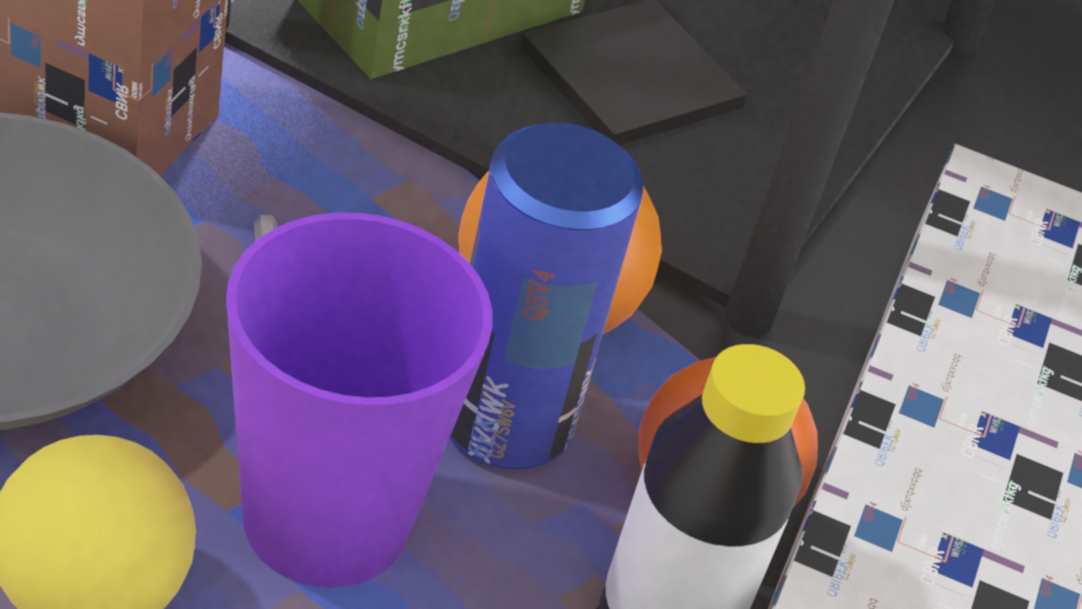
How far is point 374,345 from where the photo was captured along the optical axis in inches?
27.42

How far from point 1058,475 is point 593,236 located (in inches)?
7.98

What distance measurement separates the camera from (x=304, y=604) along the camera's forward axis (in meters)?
0.69

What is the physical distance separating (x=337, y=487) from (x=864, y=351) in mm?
277

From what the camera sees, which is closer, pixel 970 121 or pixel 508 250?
pixel 508 250

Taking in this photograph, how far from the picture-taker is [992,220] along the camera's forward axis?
0.82 meters

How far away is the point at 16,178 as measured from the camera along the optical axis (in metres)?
0.78

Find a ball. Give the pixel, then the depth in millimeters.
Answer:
(94,528), 619 millimeters

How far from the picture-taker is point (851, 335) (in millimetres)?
833

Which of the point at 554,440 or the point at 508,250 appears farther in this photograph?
the point at 554,440

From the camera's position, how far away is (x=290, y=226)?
0.66 meters

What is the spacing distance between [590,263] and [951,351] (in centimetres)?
17.1

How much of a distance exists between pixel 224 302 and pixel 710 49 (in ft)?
0.95

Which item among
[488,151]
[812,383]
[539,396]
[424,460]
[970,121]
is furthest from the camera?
[970,121]

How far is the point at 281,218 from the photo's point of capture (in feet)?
2.69

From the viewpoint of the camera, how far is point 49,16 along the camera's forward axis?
763mm

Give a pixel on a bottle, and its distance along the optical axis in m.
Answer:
[713,491], 0.625 m

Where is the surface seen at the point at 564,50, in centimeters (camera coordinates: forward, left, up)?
(91.0, -1.1, 11.8)

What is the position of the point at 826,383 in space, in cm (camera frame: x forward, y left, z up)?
(81.0, -11.8, -3.3)
